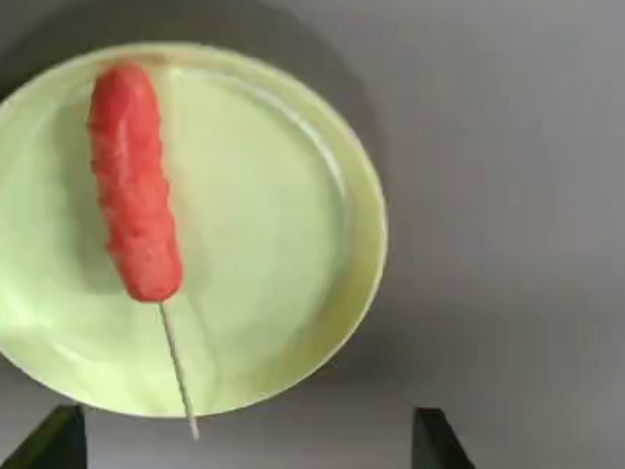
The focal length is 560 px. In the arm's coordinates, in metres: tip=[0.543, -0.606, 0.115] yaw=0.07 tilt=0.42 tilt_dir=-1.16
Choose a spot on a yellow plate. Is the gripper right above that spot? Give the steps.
Yellow plate: pixel (264, 230)
Going straight down, the gripper lands at: (229, 222)
Error right in the image ≈ 0.016 m
Error up in the image ≈ -0.005 m
Image right, in the arm's axes = (cos(yaw), sin(yaw)) = (cos(0.07), sin(0.07)) = (0.998, 0.070)
Image up, in the arm's axes = (-sin(yaw), cos(yaw)) = (-0.070, 0.998)
Move = error right * image right + error up * image up = 0.016 * (0.998, 0.070) + (-0.005) * (-0.070, 0.998) = (0.016, -0.004) m
New position = tip + move = (0.543, -0.606) + (0.016, -0.004) = (0.559, -0.610) m
Length of the move = sqrt(0.016^2 + (-0.004)^2) = 0.016 m
Lined up (within 0.02 m)? 0.016 < 0.02, so yes
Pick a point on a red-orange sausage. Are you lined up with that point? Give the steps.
Red-orange sausage: pixel (135, 181)
Going straight down, the gripper lands at: (229, 222)
Error right in the image ≈ -0.035 m
Error up in the image ≈ 0.036 m
Image right, in the arm's axes = (cos(yaw), sin(yaw)) = (cos(0.07), sin(0.07)) = (0.998, 0.070)
Image up, in the arm's axes = (-sin(yaw), cos(yaw)) = (-0.070, 0.998)
Move = error right * image right + error up * image up = -0.035 * (0.998, 0.070) + 0.036 * (-0.070, 0.998) = (-0.037, 0.033) m
New position = tip + move = (0.543, -0.606) + (-0.037, 0.033) = (0.506, -0.573) m
Length of the move = sqrt((-0.037)^2 + 0.033^2) = 0.050 m
Lined up (within 0.02 m)? 0.050 >= 0.02, so no
